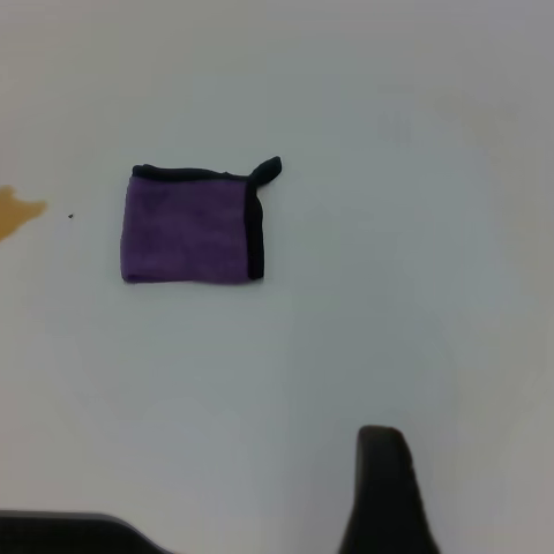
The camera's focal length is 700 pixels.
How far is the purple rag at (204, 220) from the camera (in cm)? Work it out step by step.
Actual span ≈ 11.2 cm
Edge pixels: (124, 220), (261, 220)
Span in pixels = 261 − 124 = 137 px
Distance from the camera = focal length × actual span ÷ span in pixels = 700 × 11.2 ÷ 137 = 57.2 cm
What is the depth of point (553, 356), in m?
0.519
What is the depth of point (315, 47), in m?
0.701
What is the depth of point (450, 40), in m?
0.706
